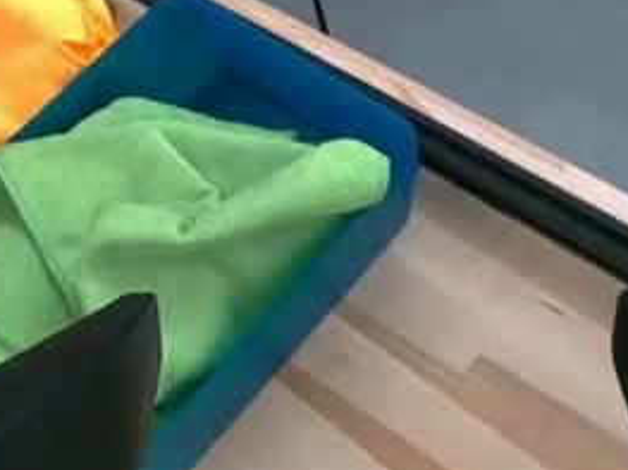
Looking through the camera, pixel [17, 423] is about 7.0cm away.
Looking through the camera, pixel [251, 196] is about 32.9cm away.
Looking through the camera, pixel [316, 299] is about 38.2cm away.
